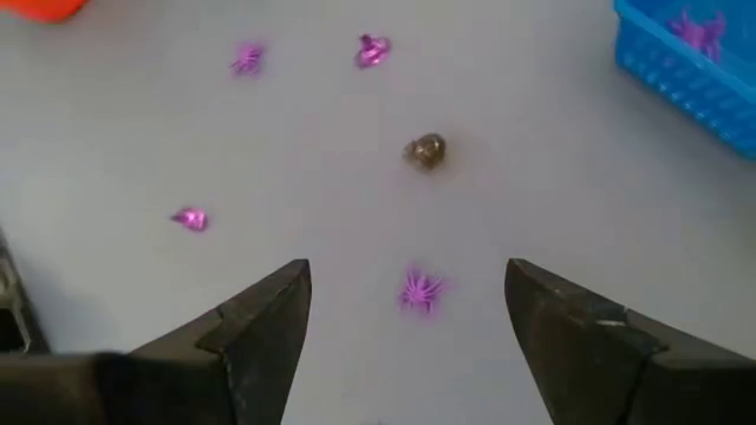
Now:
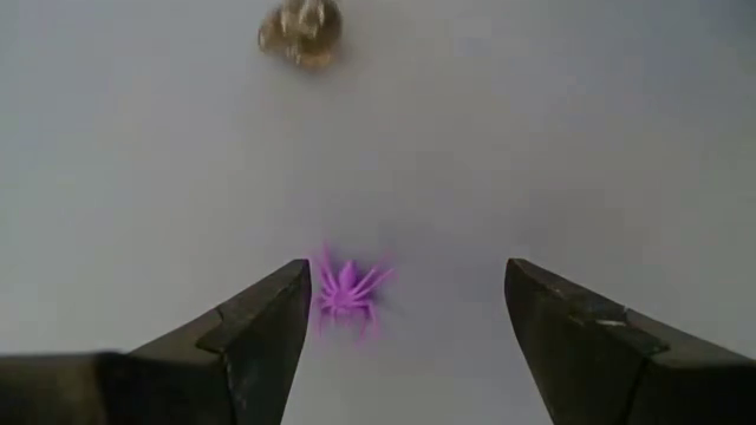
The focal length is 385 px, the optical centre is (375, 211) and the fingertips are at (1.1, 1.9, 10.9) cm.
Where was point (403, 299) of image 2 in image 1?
[457, 300]
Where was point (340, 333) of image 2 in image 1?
[410, 315]
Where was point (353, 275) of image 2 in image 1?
[425, 282]
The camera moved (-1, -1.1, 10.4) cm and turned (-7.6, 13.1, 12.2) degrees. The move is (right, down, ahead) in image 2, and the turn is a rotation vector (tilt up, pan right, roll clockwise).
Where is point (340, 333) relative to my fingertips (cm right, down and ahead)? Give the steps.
In image 1: (410, 315)
Lens distortion: small
Without the rotation = (410, 315) rotated by (7.6, -13.1, -12.2) degrees = (338, 262)
Parallax in y = 262 − 333 = -71 px
Pixels from centre = 262 − 211 = 51 px
Depth = (focal length × move down − pixels from centre × move ahead) ÷ parallax = (385 × (-1.1) − 51 × 10.4) ÷ (-71) = (-423.5 − 530.4) ÷ (-71) = -953.9 ÷ (-71) = 13.4 cm
Right of the camera = (x − centre x) × depth ÷ focal length = (340 − 375) × 13.4 ÷ 385 = -1.2 cm
Down from the camera = (y − centre y) × depth ÷ focal length = (333 − 211) × 13.4 ÷ 385 = 4.2 cm
Offset = (right, down, depth) − fingertips = (-1.2, 4.2, 13.4) − (1.1, 1.9, 10.9) = (-2.3, 2.3, 2.5) cm
Between the fingers? no
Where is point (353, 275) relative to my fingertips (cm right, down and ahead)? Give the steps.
In image 1: (425, 282)
Lens distortion: small
Without the rotation = (425, 282) rotated by (7.6, -13.1, -12.2) degrees = (345, 227)
Parallax in y = 227 − 275 = -48 px
Pixels from centre = 227 − 211 = 16 px
Depth = (focal length × move down − pixels from centre × move ahead) ÷ parallax = (385 × (-1.1) − 16 × 10.4) ÷ (-48) = (-423.5 − 166.4) ÷ (-48) = -589.9 ÷ (-48) = 12.3 cm
Right of the camera = (x − centre x) × depth ÷ focal length = (353 − 375) × 12.3 ÷ 385 = -0.7 cm
Down from the camera = (y − centre y) × depth ÷ focal length = (275 − 211) × 12.3 ÷ 385 = 2.0 cm
Offset = (right, down, depth) − fingertips = (-0.7, 2.0, 12.3) − (1.1, 1.9, 10.9) = (-1.8, 0.1, 1.4) cm
Between the fingers? maybe
